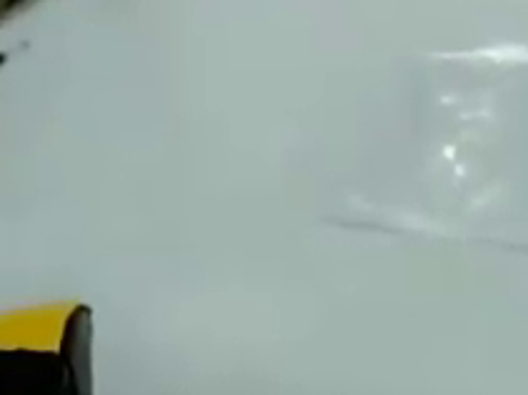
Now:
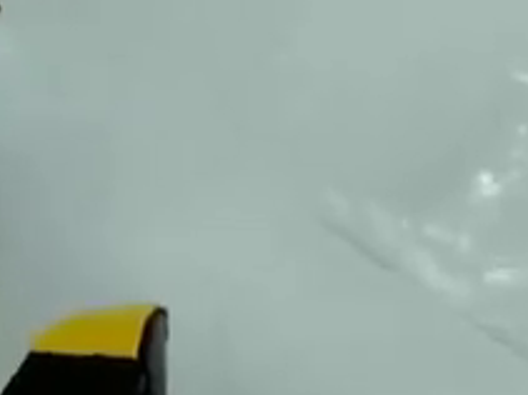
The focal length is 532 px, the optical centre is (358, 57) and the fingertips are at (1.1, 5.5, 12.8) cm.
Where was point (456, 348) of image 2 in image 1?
[472, 269]
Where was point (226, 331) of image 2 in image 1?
[263, 334]
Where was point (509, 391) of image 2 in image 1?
out of view
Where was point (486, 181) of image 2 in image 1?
[442, 146]
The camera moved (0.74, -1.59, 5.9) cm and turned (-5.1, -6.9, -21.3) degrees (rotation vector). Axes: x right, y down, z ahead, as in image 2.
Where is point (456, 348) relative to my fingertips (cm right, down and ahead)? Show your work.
Match in image 1: (472, 269)
Lens distortion: too large to triangulate
Estimated depth: about 20.2 cm
Right of the camera: about 4.3 cm
Down from the camera: about 12.6 cm
From the fingertips = (right, down, depth) - fingertips = (4.3, 12.6, 20.2) - (1.1, 5.5, 12.8) = (3.2, 7.1, 7.4) cm
Between the fingers? no
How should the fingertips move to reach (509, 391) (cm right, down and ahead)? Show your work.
Match in image 1: out of view, so can't triangulate
Estimated depth: about 18.1 cm
Right of the camera: about 6.2 cm
Down from the camera: about 13.7 cm
From the fingertips = (right, down, depth) - fingertips = (6.2, 13.7, 18.1) - (1.1, 5.5, 12.8) = (5.1, 8.2, 5.3) cm
Between the fingers? no
